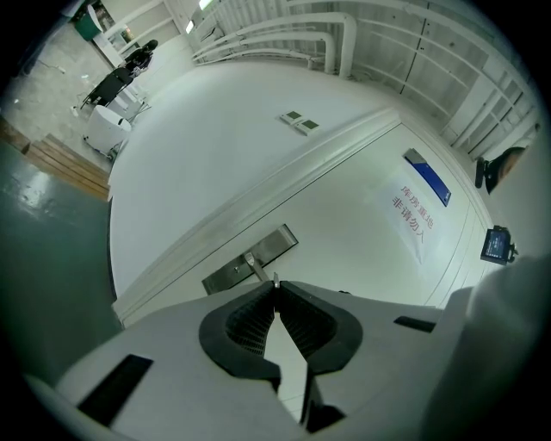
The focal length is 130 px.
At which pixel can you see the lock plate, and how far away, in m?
(250,259), 0.315 m

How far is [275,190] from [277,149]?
19.5 centimetres

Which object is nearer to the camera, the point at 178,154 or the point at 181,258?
the point at 181,258

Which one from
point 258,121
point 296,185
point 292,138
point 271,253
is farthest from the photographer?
point 258,121

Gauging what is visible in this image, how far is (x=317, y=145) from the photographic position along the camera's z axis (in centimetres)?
42.5

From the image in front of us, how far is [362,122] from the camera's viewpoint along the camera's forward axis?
1.432 feet

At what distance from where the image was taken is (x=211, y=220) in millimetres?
410

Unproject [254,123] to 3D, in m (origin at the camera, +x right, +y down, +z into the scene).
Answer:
(-0.099, -0.476, 0.561)

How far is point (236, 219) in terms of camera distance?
1.349ft

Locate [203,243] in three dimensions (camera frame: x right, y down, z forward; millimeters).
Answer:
(-239, 81, 406)

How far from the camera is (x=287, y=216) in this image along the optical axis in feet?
1.31

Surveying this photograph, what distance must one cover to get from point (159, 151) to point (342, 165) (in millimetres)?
1139

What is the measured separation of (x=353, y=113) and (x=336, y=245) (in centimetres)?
66.2

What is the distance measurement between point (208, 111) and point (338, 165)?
37.55 inches

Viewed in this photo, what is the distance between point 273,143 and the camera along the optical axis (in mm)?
494

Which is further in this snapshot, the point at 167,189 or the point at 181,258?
the point at 167,189

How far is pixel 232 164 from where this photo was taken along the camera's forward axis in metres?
0.50

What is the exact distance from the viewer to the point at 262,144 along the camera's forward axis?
504mm
